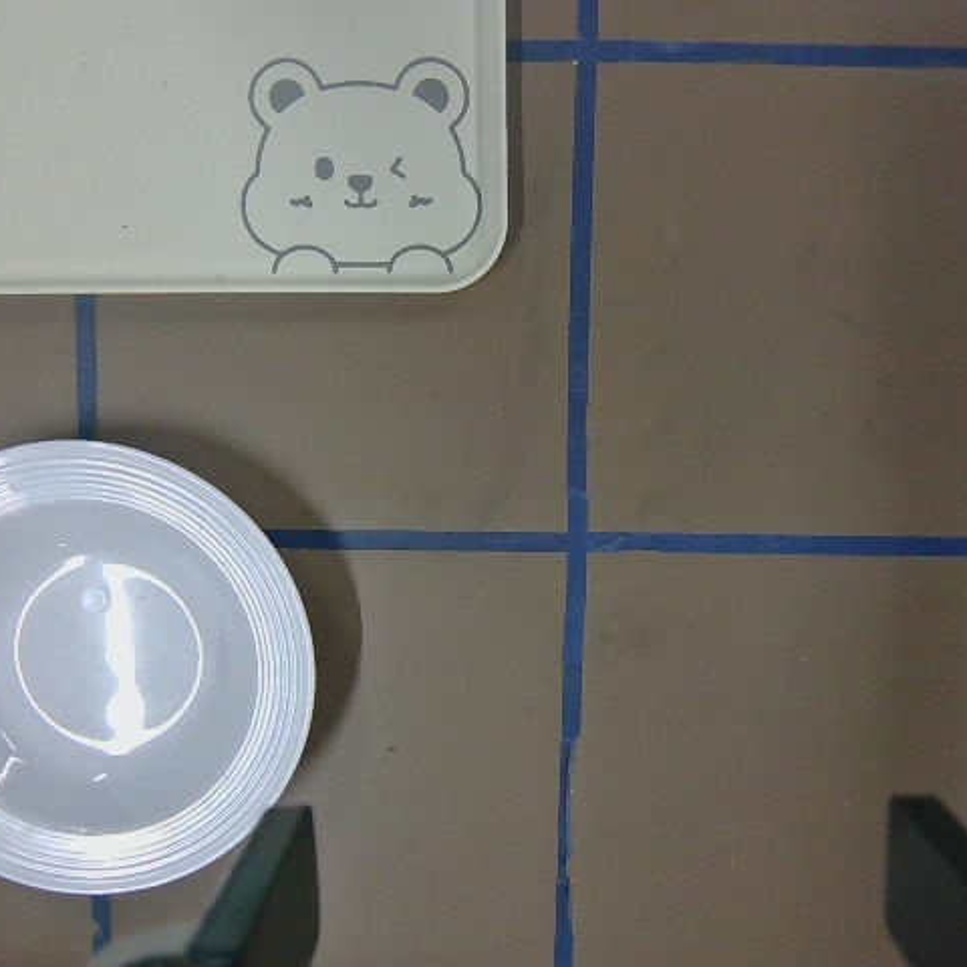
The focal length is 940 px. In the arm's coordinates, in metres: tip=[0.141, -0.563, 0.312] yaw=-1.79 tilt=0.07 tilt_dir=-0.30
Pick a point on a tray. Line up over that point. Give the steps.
Tray: at (162, 146)
Spot straight below the gripper: (548, 573)
Gap right in the picture ~ -0.183 m
Gap up in the picture ~ 0.213 m
Picture right, in the arm's axes = (cos(yaw), sin(yaw)) = (cos(-1.79), sin(-1.79)) = (-0.217, -0.976)
Picture up, in the arm's axes = (-sin(yaw), cos(yaw)) = (0.976, -0.217)
Move = gap right * picture right + gap up * picture up = -0.183 * (-0.217, -0.976) + 0.213 * (0.976, -0.217) = (0.248, 0.132) m
New position = tip + move = (0.141, -0.563) + (0.248, 0.132) = (0.389, -0.431) m
Length of the move = sqrt(0.248**2 + 0.132**2) = 0.281 m
Already lined up (within 0.02 m)? 0.281 >= 0.02, so no
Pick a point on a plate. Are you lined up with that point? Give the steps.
Plate: at (99, 665)
Spot straight below the gripper: (548, 573)
Gap right in the picture ~ -0.230 m
Gap up in the picture ~ -0.042 m
Picture right, in the arm's axes = (cos(yaw), sin(yaw)) = (cos(-1.79), sin(-1.79)) = (-0.217, -0.976)
Picture up, in the arm's axes = (-sin(yaw), cos(yaw)) = (0.976, -0.217)
Move = gap right * picture right + gap up * picture up = -0.230 * (-0.217, -0.976) + (-0.042) * (0.976, -0.217) = (0.009, 0.234) m
New position = tip + move = (0.141, -0.563) + (0.009, 0.234) = (0.150, -0.329) m
Length of the move = sqrt(0.009**2 + 0.234**2) = 0.234 m
Lined up (within 0.02 m)? 0.234 >= 0.02, so no
